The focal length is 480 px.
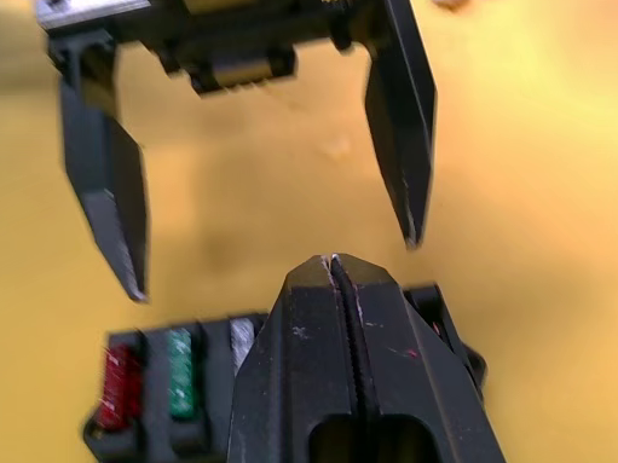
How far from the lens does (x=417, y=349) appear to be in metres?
0.067

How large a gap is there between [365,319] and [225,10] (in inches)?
4.12

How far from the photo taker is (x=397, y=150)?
131mm

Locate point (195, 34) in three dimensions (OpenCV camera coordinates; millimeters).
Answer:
(-34, -58, 142)

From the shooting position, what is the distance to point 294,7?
0.142 m

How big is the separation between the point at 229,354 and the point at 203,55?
0.091m

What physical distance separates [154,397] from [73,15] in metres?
0.104

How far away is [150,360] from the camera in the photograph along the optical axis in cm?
12.6

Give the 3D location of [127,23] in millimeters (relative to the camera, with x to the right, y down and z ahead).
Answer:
(-51, -58, 133)

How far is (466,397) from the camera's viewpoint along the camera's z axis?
63 millimetres

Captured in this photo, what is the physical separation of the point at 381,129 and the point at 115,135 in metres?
0.074

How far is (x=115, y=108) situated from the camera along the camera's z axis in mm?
140

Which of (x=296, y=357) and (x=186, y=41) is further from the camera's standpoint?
(x=186, y=41)

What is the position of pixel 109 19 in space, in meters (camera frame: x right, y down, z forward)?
(-0.055, -0.058, 0.131)

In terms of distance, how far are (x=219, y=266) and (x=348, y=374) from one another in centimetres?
11.2

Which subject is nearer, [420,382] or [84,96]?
[420,382]

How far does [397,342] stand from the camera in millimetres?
67

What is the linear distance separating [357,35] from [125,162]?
0.082 m

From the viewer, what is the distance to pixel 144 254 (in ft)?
0.423

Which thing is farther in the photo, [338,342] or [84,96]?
[84,96]

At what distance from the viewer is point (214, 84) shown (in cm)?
16.2
